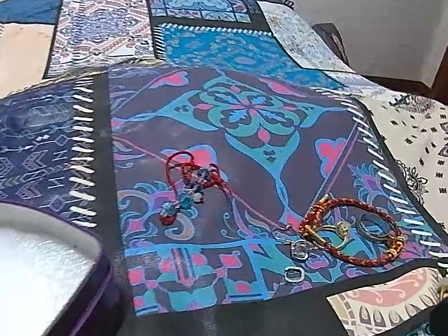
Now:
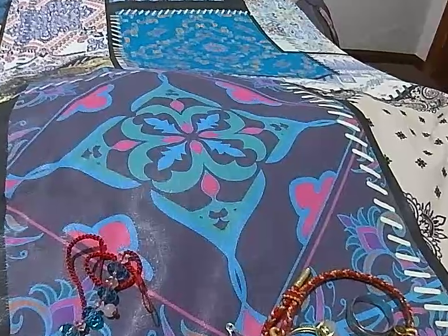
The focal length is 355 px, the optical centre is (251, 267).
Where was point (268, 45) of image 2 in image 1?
[289, 62]
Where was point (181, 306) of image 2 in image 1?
[246, 201]
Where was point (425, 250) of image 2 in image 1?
[411, 197]
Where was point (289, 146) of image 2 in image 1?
[315, 119]
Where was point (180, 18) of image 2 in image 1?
[214, 34]
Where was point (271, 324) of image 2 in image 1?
[305, 222]
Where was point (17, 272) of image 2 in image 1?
[123, 175]
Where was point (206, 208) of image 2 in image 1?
[261, 148]
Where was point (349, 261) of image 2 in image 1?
[356, 194]
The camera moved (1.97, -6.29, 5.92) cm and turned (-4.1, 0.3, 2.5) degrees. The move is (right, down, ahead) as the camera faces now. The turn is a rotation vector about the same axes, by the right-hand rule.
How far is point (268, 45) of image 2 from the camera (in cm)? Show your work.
Match in image 1: (289, 62)
Lens distortion: too large to triangulate
Depth ≈ 42.8 cm
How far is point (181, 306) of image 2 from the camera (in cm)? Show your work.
Match in image 1: (246, 201)
Lens distortion: small
Corrected for the turn = (246, 201) rotated by (4.1, -0.3, -2.5) degrees = (241, 175)
Shift in y = 175 - 306 = -131 px
Pixels from centre = 175 - 267 = -92 px
Depth = (focal length · move down - pixels from centre · move ahead) / shift = (355 · (-6.29) - (-92) · 5.92) / (-131) = (-2232.95 - (-544.64)) / (-131) = -1688.31 / (-131) = 12.9 cm
